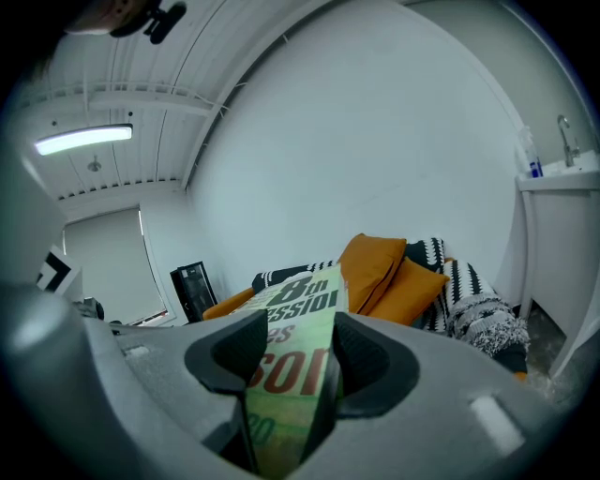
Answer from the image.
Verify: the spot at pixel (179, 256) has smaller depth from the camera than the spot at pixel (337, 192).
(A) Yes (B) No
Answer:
(B) No
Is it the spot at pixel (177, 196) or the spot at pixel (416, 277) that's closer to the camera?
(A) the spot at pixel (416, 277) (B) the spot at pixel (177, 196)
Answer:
(A) the spot at pixel (416, 277)
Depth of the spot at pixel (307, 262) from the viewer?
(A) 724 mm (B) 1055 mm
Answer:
(B) 1055 mm
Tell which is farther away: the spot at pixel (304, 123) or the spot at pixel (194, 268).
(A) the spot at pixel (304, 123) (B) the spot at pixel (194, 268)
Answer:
(B) the spot at pixel (194, 268)
